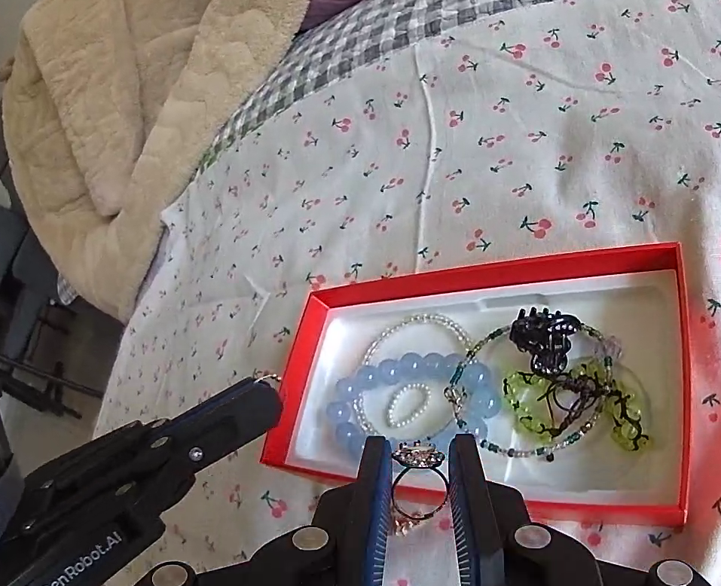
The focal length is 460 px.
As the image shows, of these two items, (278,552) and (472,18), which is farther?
(472,18)

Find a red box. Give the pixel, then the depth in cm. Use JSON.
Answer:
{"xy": [681, 404], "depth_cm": 11.9}

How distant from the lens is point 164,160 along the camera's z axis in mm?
591

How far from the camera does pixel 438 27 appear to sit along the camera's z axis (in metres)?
0.340

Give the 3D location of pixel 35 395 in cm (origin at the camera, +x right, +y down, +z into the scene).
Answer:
(-156.5, 43.5, 176.9)

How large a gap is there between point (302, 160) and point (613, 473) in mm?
360

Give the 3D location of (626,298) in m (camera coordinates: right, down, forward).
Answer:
(0.098, 0.001, 0.152)

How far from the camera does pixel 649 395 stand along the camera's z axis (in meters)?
0.131

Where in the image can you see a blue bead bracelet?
[360, 397]

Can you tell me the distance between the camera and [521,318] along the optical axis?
0.564ft

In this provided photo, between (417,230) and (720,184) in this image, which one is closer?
(720,184)

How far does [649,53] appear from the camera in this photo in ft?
0.744

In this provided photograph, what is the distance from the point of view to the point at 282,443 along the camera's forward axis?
0.213m

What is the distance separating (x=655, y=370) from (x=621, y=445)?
0.029 metres

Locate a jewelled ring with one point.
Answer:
(417, 472)

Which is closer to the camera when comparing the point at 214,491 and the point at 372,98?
the point at 214,491

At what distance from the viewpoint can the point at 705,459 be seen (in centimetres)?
13.3

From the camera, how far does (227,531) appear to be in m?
0.267

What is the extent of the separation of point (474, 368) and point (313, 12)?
575 millimetres

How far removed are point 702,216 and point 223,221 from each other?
0.435 metres
